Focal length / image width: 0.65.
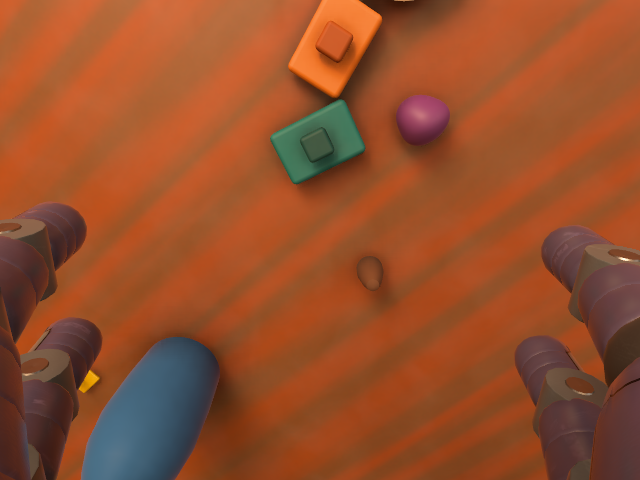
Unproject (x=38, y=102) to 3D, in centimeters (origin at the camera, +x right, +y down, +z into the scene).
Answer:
(-21.7, -10.6, 32.4)

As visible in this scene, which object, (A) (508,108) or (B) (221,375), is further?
(B) (221,375)

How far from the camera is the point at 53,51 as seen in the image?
31.2 cm

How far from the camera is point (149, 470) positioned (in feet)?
0.91

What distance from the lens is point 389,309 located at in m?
0.37

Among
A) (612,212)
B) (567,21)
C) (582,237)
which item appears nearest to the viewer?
(582,237)

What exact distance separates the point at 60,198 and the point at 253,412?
263 mm

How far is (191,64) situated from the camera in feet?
1.02

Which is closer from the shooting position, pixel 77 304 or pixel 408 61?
pixel 408 61

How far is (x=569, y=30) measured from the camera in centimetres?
29.5

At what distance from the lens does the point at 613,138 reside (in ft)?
1.04

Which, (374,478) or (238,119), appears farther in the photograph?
(374,478)

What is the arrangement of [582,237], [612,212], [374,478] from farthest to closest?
[374,478]
[612,212]
[582,237]

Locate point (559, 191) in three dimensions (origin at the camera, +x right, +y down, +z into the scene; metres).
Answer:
(0.190, -0.038, 0.333)

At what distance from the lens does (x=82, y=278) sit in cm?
37.3

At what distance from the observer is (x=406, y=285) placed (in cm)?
36.4

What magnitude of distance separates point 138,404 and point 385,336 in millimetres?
208

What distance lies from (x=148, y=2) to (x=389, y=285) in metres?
0.28

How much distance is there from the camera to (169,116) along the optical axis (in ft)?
1.06

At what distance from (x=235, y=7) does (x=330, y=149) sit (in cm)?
12.1

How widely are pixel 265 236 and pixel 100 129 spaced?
0.503 ft

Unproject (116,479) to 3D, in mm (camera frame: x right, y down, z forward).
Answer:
(-128, 151, 265)

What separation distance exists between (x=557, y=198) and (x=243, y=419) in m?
0.35
